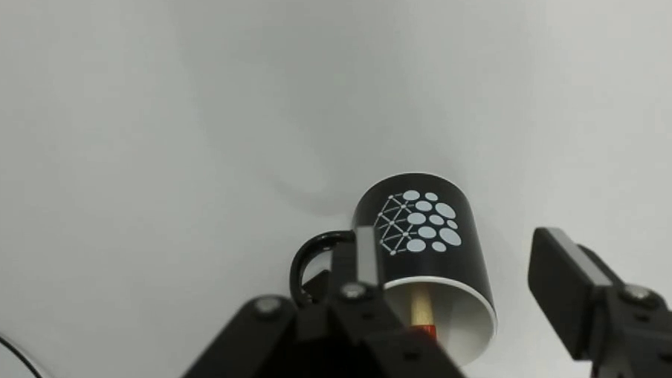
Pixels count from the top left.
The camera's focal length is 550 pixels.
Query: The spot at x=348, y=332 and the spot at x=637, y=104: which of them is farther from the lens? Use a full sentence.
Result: As for the spot at x=348, y=332 and the spot at x=637, y=104, the farther away is the spot at x=637, y=104.
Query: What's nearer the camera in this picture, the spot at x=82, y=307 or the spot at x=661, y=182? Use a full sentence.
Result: When the spot at x=82, y=307 and the spot at x=661, y=182 are compared by distance to the camera, the closer is the spot at x=661, y=182.
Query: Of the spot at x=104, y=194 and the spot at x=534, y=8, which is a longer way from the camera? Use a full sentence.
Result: Measured from the camera, the farther of the spot at x=104, y=194 and the spot at x=534, y=8 is the spot at x=104, y=194.
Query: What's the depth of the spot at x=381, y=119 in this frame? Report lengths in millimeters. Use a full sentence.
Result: The z-distance from the camera to the spot at x=381, y=119 is 336 millimeters.
